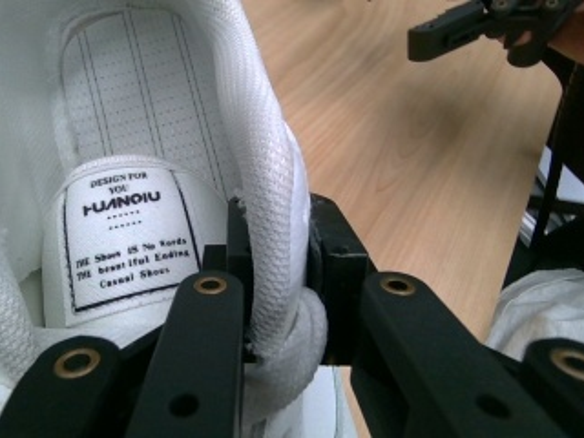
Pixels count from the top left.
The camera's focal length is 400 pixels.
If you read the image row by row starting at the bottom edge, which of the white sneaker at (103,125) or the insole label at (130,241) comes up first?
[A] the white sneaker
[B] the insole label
B

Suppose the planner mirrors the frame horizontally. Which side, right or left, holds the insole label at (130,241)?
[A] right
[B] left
A

